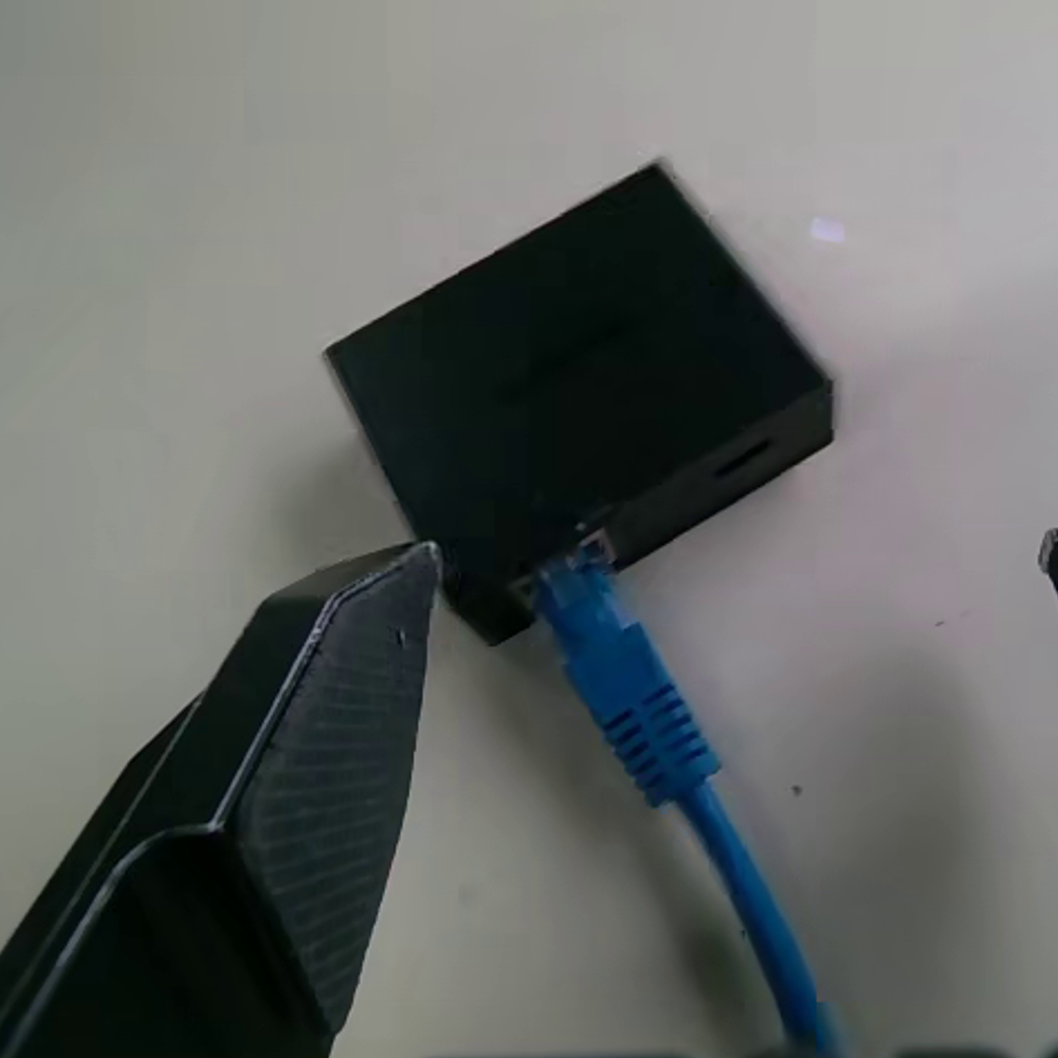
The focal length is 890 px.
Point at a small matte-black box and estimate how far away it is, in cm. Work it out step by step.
Position in the image: (600, 379)
Opposite edges: (400, 503), (756, 291)
Span in pixels = sqrt((756 - 400)^2 + (503 - 291)^2) = 414 px
True span: about 5.6 cm
Depth = focal length * true span / span in pixels = 890 * 5.6 / 414 = 12.0 cm
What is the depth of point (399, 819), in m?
0.083
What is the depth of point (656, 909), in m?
0.112
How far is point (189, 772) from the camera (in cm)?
6.0
